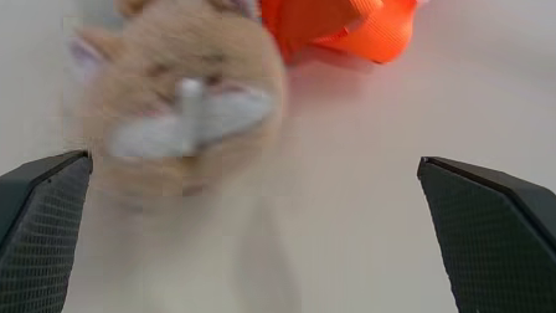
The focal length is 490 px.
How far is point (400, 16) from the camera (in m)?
0.197
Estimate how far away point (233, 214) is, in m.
0.176
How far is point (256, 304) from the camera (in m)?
0.161
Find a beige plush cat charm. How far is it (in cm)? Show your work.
Position in the image: (185, 86)
Edge pixels: (83, 92), (279, 59)
Size in pixels = sqrt((279 - 83)^2 + (92 - 59)^2) = 199 px
Physical size ≈ 5.8 cm
Depth = focal length * physical size / size in pixels = 490 * 5.8 / 199 = 14.3 cm
